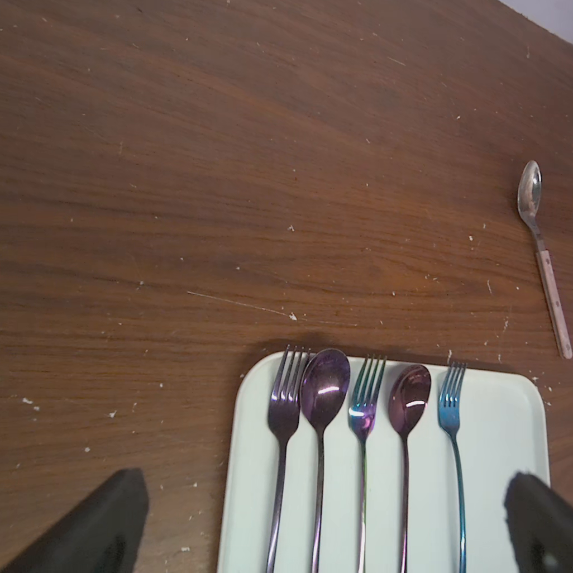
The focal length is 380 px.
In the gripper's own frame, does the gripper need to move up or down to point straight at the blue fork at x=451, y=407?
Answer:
down
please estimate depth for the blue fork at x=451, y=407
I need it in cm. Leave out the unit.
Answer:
34.6
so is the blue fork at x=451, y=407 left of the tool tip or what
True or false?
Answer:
False.
